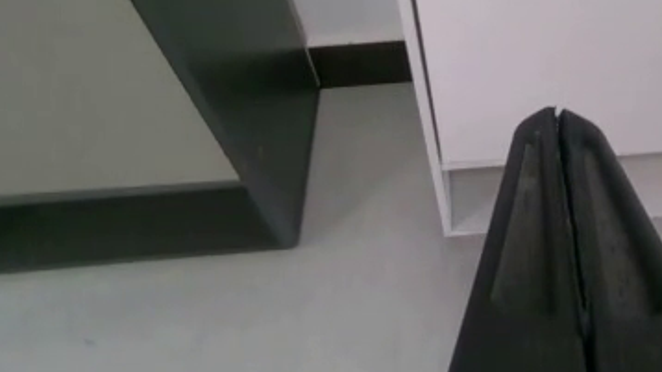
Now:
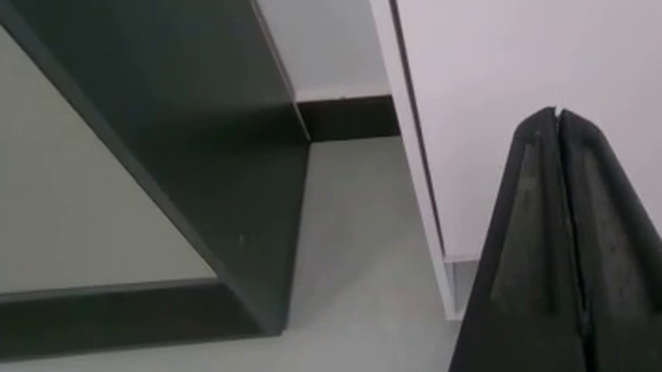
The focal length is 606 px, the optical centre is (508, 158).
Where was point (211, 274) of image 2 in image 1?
[235, 177]
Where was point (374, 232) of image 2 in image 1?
[379, 163]
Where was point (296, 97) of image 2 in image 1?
[308, 42]
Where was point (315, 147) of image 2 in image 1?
[324, 92]
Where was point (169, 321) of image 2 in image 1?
[195, 232]
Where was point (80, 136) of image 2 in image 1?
[132, 28]
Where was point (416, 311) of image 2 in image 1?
[417, 230]
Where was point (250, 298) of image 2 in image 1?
[268, 208]
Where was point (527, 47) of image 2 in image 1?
out of view
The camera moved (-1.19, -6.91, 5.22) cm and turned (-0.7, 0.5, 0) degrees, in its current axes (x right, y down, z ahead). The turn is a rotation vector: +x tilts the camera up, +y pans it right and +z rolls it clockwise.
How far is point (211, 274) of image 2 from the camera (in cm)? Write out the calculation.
Same point in image 1: (235, 177)
Lens distortion: small
With the camera's turn undone = (235, 177) rotated by (0.7, -0.5, 0) degrees = (229, 170)
Shift in y = 170 − 274 = -104 px
Pixels from centre = 170 − 158 = 12 px
Depth = (focal length × move down − pixels from centre × move ahead) / shift = (606 × (-6.91) − 12 × 5.22) / (-104) = (-4187.46 − 62.64) / (-104) = -4250.1 / (-104) = 40.9 cm
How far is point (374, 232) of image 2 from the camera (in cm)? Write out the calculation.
Same point in image 1: (379, 163)
Lens distortion: small
With the camera's turn undone = (379, 163) rotated by (0.7, -0.5, 0) degrees = (373, 156)
Shift in y = 156 − 232 = -76 px
Pixels from centre = 156 − 158 = -2 px
Depth = (focal length × move down − pixels from centre × move ahead) / shift = (606 × (-6.91) − (-2) × 5.22) / (-76) = (-4187.46 − (-10.44)) / (-76) = -4177.02 / (-76) = 55.0 cm
